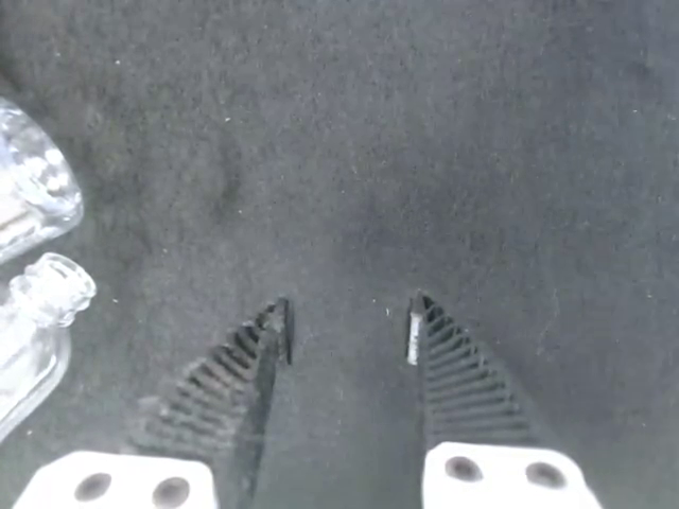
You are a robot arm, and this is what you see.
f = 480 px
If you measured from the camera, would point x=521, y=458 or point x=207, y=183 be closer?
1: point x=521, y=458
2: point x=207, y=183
1: point x=521, y=458
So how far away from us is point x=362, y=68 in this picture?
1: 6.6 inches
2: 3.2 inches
1: 6.6 inches
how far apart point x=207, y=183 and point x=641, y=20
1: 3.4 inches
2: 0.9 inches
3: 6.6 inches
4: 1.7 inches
3: 6.6 inches
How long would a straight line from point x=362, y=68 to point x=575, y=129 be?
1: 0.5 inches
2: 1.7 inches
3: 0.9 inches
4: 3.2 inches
4: 3.2 inches
